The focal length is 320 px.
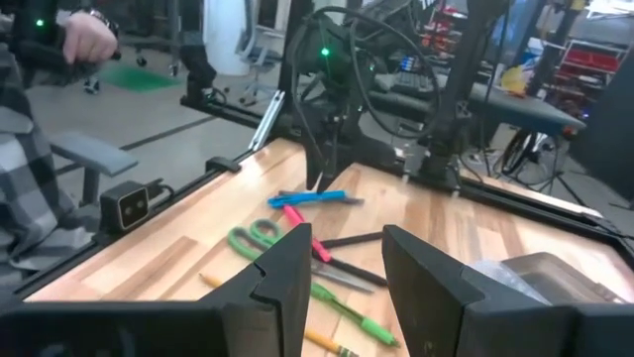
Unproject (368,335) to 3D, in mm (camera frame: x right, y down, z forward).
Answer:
(52, 161, 335)

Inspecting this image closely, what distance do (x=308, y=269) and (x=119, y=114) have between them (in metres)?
3.486

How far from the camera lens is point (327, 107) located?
1.365ft

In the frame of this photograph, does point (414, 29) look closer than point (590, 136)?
Yes

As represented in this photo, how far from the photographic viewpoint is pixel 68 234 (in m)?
0.379

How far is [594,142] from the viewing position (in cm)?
385.6

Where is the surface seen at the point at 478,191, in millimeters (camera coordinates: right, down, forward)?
(343, 23, 684)

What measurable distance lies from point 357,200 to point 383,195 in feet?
0.243

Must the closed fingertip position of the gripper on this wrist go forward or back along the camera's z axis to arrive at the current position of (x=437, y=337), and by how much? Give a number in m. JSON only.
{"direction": "back", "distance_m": 0.040}

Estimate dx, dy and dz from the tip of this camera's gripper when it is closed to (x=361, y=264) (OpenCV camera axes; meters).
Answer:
(0.047, 0.093, 0.322)

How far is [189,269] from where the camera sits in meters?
0.363

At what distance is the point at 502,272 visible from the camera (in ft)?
1.365

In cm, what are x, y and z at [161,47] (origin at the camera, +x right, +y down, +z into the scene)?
(-243.9, -208.9, 499.1)

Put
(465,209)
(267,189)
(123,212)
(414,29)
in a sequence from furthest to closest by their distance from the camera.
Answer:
(465,209)
(267,189)
(414,29)
(123,212)

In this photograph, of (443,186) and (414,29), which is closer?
(414,29)

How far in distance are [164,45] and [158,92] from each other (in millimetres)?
1652

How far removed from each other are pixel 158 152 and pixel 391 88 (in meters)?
2.030

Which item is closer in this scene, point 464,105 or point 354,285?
point 354,285

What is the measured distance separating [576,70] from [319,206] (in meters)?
5.180

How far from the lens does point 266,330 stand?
0.166 feet

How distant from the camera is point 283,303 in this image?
2.38 inches

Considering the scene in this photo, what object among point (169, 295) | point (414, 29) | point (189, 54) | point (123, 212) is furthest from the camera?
point (189, 54)

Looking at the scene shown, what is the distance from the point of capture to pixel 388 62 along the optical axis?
1.536ft

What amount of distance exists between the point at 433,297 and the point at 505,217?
67.0 cm

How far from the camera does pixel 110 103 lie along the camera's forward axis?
3163 mm

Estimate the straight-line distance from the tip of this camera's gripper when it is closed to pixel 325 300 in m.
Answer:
0.277

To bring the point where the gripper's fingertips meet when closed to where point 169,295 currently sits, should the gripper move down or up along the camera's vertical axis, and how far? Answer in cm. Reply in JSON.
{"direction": "down", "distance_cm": 9.8}
